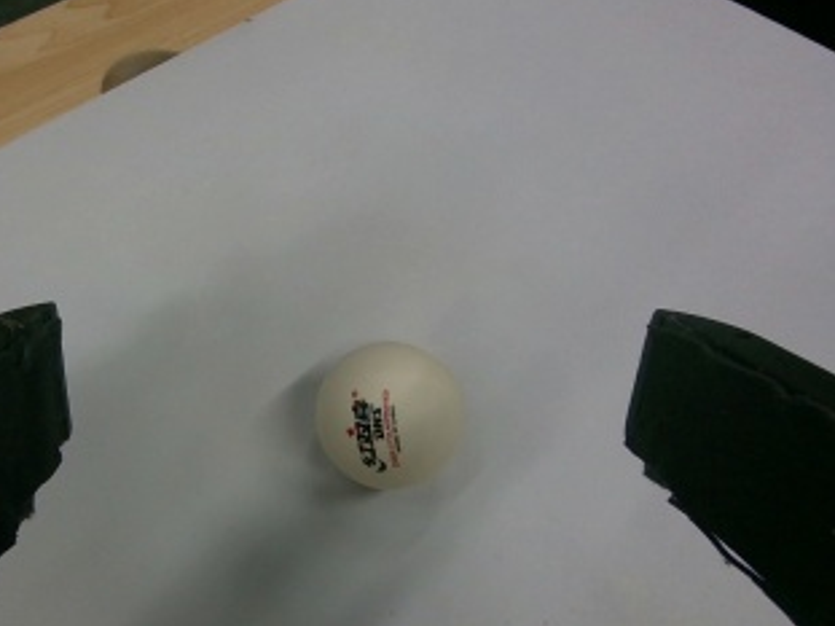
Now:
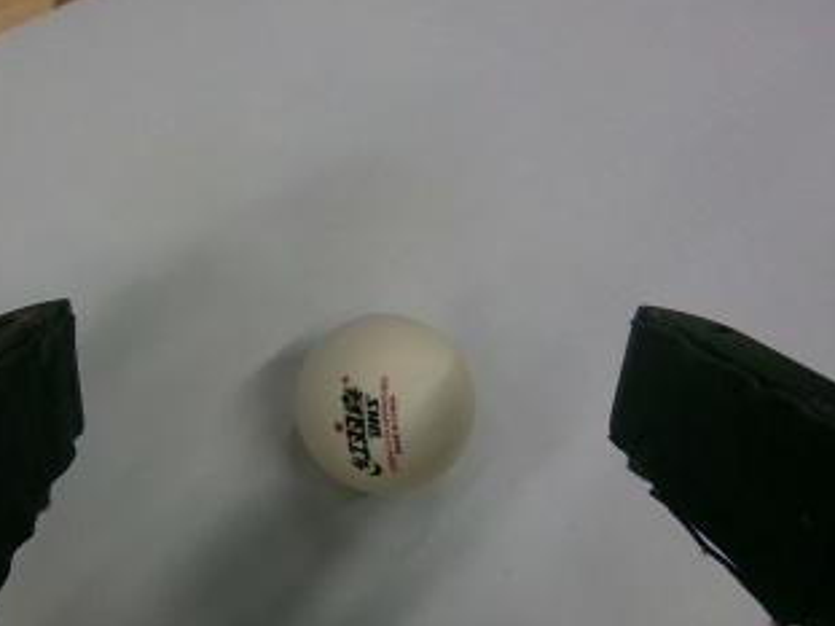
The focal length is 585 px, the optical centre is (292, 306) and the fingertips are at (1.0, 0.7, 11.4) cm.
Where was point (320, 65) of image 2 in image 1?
[336, 129]
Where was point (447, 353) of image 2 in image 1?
[439, 371]
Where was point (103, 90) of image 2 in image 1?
[146, 159]
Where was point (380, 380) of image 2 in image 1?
[382, 393]
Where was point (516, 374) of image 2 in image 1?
[507, 390]
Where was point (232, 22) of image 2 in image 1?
[257, 96]
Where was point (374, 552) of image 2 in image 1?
[382, 541]
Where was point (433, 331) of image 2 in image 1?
[429, 354]
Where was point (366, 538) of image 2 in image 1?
[372, 530]
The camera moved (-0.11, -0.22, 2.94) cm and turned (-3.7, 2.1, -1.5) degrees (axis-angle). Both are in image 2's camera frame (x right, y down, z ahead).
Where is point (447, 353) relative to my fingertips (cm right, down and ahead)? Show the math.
In image 1: (439, 371)
Lens distortion: small
With the camera's turn undone = (439, 371) rotated by (3.7, -2.1, 1.5) degrees = (414, 336)
Parallax in x = 414 − 447 = -33 px
Pixels from centre = 414 − 292 = 122 px
Depth = (focal length × move right − pixels from centre × move ahead) / parallax = (585 × (-0.11) − 122 × 2.94) / (-33) = (-64.35 − 358.68) / (-33) = -423.03 / (-33) = 12.8 cm
Right of the camera = (x − centre x) × depth / focal length = (447 − 292) × 12.8 / 585 = 3.4 cm
Down from the camera = (y − centre y) × depth / focal length = (353 − 306) × 12.8 / 585 = 1.0 cm
From the fingertips = (right, down, depth) − fingertips = (3.4, 1.0, 12.8) − (1.0, 0.7, 11.4) = (2.4, 0.3, 1.4) cm
Between the fingers? maybe
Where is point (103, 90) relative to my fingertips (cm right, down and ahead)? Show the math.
In image 1: (146, 159)
Lens distortion: small
With the camera's turn undone = (146, 159) rotated by (3.7, -2.1, 1.5) degrees = (125, 112)
Parallax in x = 125 − 103 = 22 px
Pixels from centre = 125 − 292 = -167 px
Depth = (focal length × move right − pixels from centre × move ahead) / parallax = (585 × (-0.11) − (-167) × 2.94) / 22 = (-64.35 − (-490.98)) / 22 = 426.63 / 22 = 19.4 cm
Right of the camera = (x − centre x) × depth / focal length = (103 − 292) × 19.4 / 585 = -6.3 cm
Down from the camera = (y − centre y) × depth / focal length = (90 − 306) × 19.4 / 585 = -7.2 cm
From the fingertips = (right, down, depth) − fingertips = (-6.3, -7.2, 19.4) − (1.0, 0.7, 11.4) = (-7.3, -7.9, 8.0) cm
Between the fingers? no
